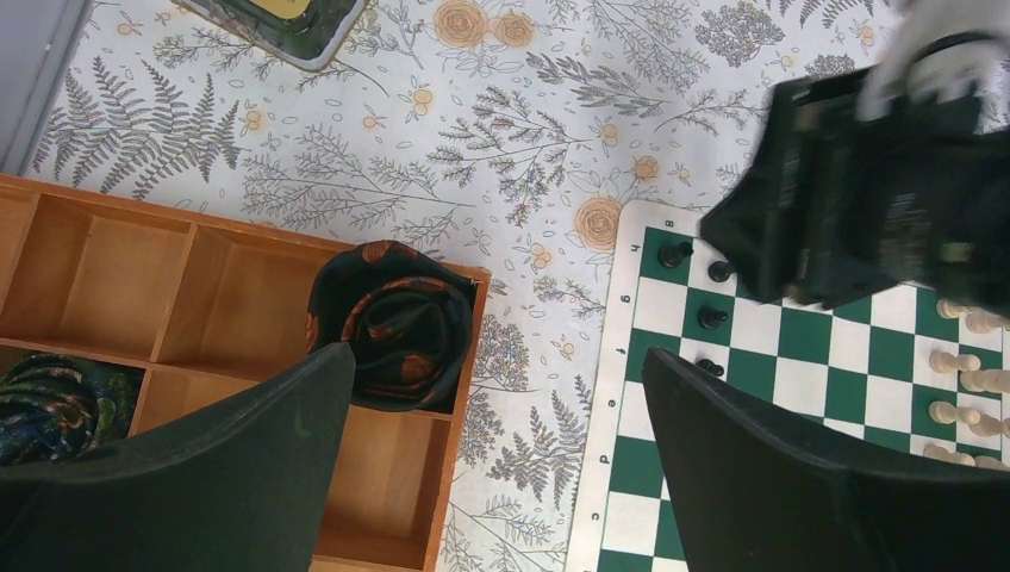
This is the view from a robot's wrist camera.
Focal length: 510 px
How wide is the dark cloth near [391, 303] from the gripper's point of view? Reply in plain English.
Just about 86 mm.
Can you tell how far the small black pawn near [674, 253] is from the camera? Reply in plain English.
Its depth is about 357 mm.
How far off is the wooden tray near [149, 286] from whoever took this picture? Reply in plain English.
I'd say 324 mm.
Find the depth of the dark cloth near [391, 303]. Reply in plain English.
The camera is 286 mm from the dark cloth near [391, 303].
